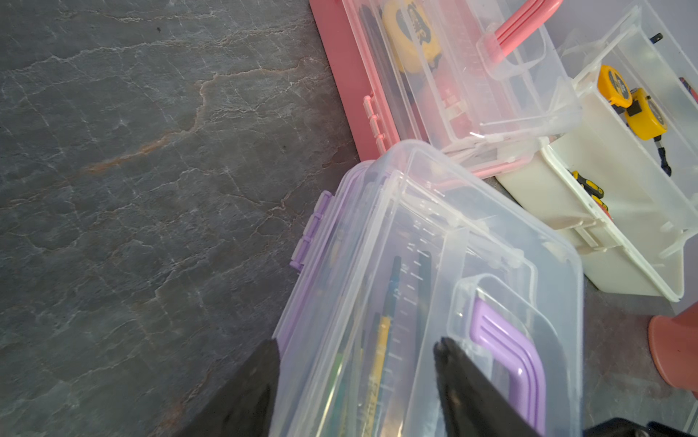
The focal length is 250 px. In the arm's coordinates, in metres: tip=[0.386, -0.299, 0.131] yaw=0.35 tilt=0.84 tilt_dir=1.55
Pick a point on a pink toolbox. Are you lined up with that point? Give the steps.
Pink toolbox: pixel (449, 71)
Spot straight below the gripper: (298, 323)
Offset right in the image ≈ 0.071 m
Offset up in the image ≈ 0.155 m
Image right, in the arm's axes = (cos(yaw), sin(yaw)) = (cos(0.35), sin(0.35)) = (0.939, 0.343)
Image up, in the arm's axes = (-sin(yaw), cos(yaw)) = (-0.343, 0.939)
Move = offset right × image right + offset up × image up = 0.071 × (0.939, 0.343) + 0.155 × (-0.343, 0.939) = (0.014, 0.170) m
Goal = tip + move = (0.386, -0.299) + (0.014, 0.170) = (0.400, -0.129) m
Length of the move = √(0.014² + 0.170²) = 0.171 m
Lined up (within 0.02 m)? 0.171 ≥ 0.02, so no
